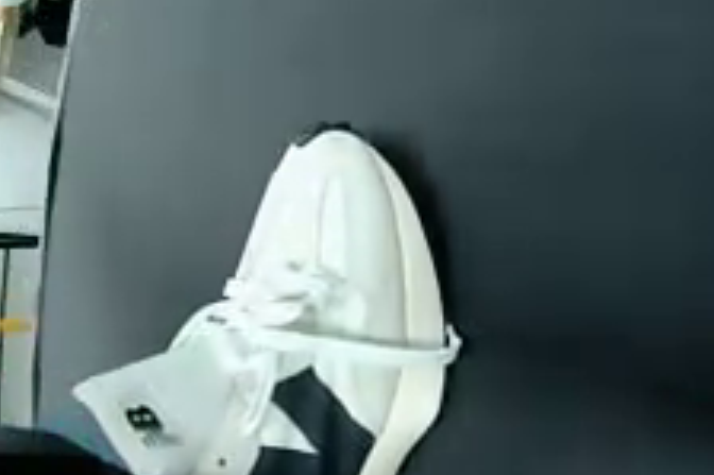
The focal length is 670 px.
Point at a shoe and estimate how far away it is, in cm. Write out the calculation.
Pixel: (278, 419)
Edges: (136, 364), (411, 446)
Span in pixels = √((411 − 136)² + (446 − 364)²) = 287 px
Actual span ≈ 12.9 cm
Depth = focal length × actual span / span in pixels = 670 × 12.9 / 287 = 30.1 cm
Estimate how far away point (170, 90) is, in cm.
62.9
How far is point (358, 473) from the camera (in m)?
0.30
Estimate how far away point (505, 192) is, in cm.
27.9
